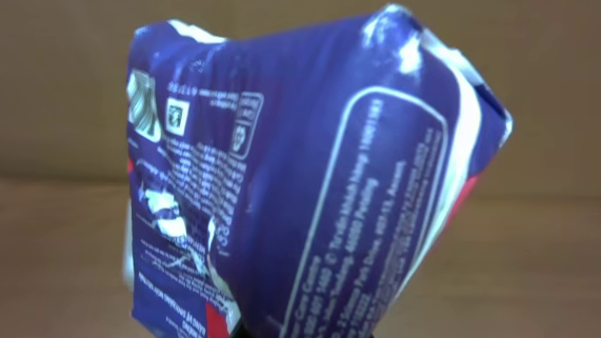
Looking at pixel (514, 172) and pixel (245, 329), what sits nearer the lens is pixel (245, 329).
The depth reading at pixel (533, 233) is 55.1 cm.
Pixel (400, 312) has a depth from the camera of 46.3 cm.
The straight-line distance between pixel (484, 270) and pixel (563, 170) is 21.1 cm.
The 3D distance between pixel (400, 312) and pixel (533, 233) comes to 27.3 cm.
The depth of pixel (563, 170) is 54.1 cm.
